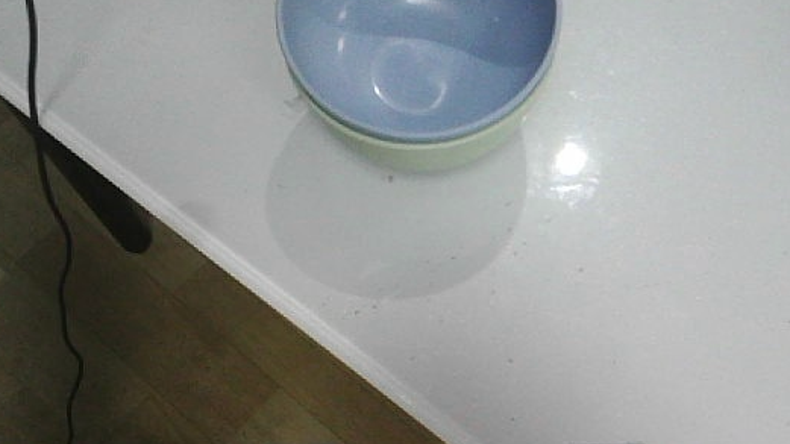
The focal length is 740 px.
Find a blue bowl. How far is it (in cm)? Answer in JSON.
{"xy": [414, 40], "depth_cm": 42.9}
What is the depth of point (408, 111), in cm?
42.5
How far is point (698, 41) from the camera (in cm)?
43.7
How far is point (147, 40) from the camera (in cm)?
44.6
